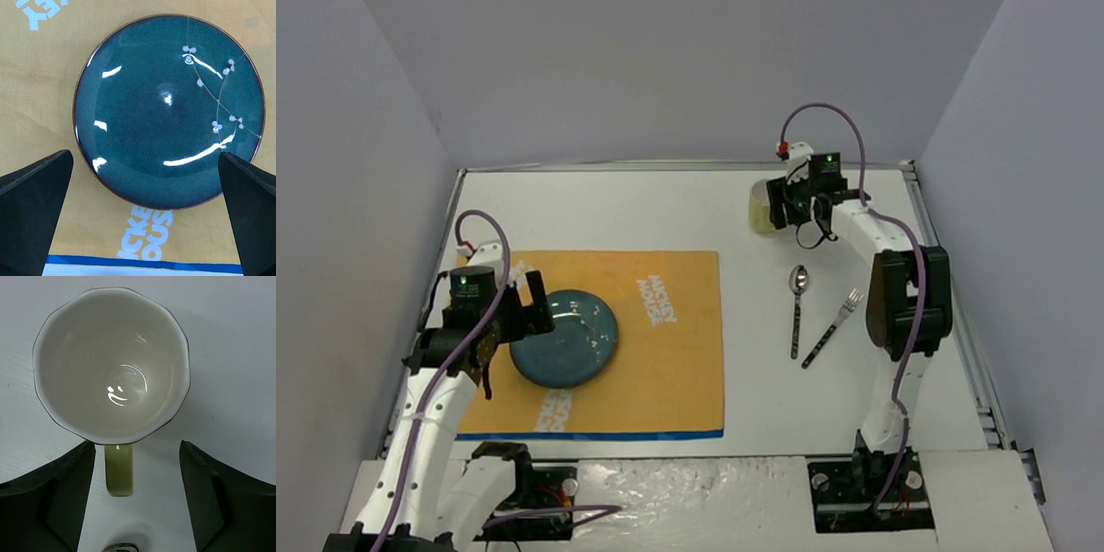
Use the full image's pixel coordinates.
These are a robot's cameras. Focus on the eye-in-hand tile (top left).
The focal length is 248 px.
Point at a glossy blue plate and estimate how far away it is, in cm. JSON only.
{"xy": [167, 109], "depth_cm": 28.8}
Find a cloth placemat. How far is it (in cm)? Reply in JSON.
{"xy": [11, 86], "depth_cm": 26.7}
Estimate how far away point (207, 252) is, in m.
0.315
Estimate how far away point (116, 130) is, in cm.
27.9
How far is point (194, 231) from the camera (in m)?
0.311
